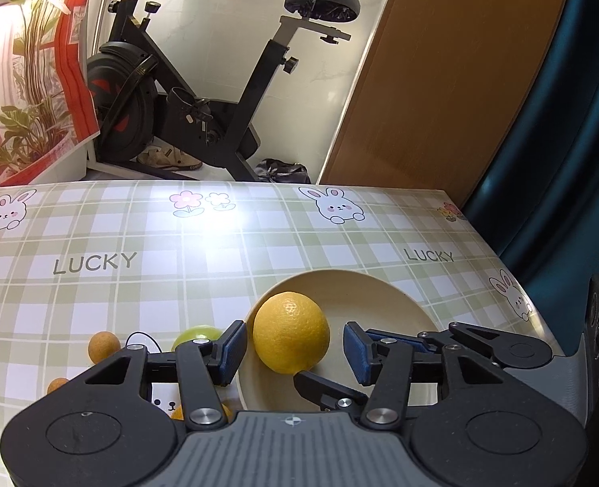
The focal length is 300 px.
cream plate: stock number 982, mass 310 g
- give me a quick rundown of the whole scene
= A dark gripper is reaching over a table, with its jaws on either side of a round yellow fruit on a cream plate. Some small brown round items and a green one are to the left, partly behind the gripper. An exercise bike, a brown panel and a dark blue-green curtain are in the background.
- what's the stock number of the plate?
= Stock number 982
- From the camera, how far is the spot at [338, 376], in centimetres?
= 22.3
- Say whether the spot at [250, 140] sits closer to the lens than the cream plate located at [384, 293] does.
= no
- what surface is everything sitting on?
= A table covered in a green and white checked cloth with bunnies, flowers and the word LUCKY.
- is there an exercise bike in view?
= Yes, there's a black one in the background.
